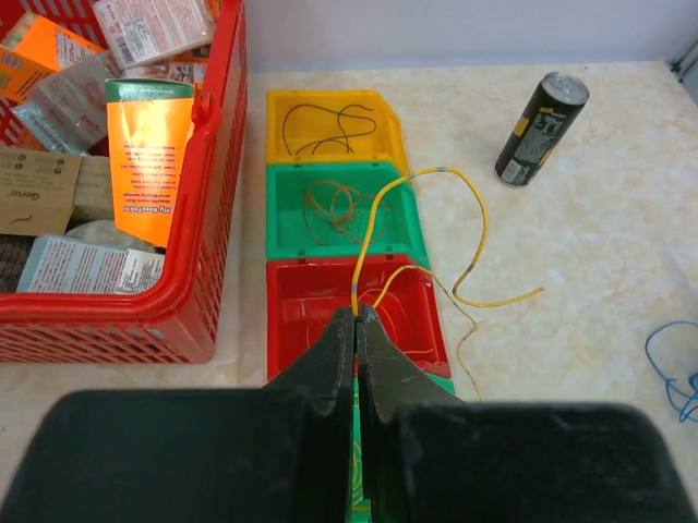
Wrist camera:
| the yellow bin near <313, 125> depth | 56.9 cm |
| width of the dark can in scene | 5.3 cm |
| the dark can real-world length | 14.8 cm |
